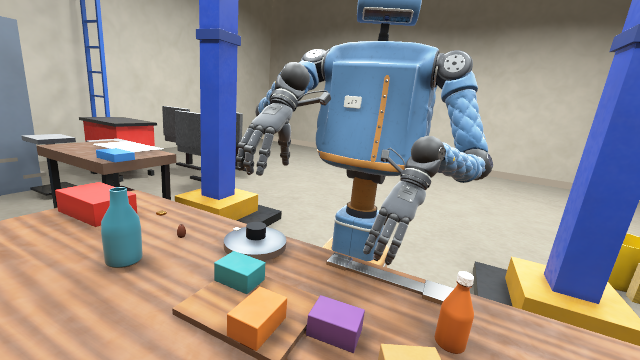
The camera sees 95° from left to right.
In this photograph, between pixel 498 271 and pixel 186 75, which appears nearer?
pixel 498 271

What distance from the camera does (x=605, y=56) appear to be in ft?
19.848

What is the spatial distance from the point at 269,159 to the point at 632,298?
532.3 centimetres

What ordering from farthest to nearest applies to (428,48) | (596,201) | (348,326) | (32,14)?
(32,14) > (596,201) > (428,48) > (348,326)

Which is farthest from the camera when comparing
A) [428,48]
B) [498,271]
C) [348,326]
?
[498,271]

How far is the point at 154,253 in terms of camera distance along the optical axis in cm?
83.0

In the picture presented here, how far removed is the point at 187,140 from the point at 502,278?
137.42 inches

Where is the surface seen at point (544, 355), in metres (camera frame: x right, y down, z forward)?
(0.457, 0.357, 0.597)

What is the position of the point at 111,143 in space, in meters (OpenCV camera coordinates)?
(-1.885, -0.330, 2.652)

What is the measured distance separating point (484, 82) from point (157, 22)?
7.218 meters

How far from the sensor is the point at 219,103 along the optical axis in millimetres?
2518

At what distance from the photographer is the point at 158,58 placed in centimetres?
573.5

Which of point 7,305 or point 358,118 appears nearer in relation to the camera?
point 7,305

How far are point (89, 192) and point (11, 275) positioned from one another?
1.273 feet

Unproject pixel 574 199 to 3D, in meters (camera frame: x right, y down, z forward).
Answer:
(1.496, 0.115, 1.724)

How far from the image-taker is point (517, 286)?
1864mm

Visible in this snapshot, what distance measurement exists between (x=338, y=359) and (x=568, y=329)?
560 mm

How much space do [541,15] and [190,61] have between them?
25.216 feet

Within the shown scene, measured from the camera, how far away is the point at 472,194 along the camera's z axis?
4.853m

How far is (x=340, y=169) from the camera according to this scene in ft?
18.969

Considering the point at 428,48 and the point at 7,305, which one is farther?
the point at 428,48

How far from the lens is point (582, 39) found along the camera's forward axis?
20.176 ft

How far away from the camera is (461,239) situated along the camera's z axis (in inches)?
119.83
